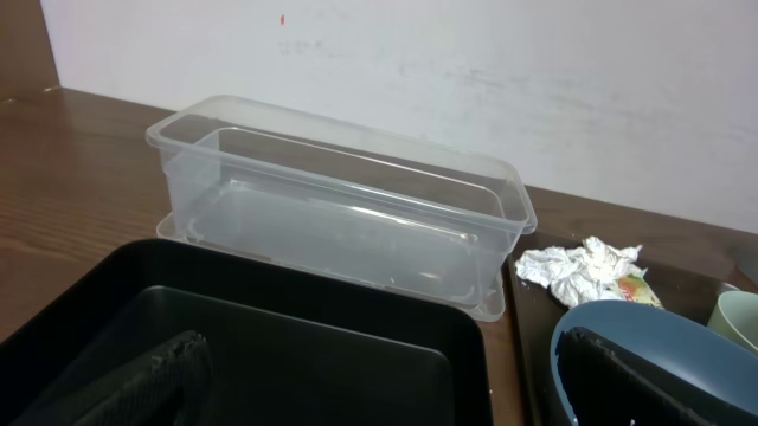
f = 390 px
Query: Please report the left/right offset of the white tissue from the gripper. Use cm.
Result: 21 cm right
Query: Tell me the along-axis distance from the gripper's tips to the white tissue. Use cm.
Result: 26 cm
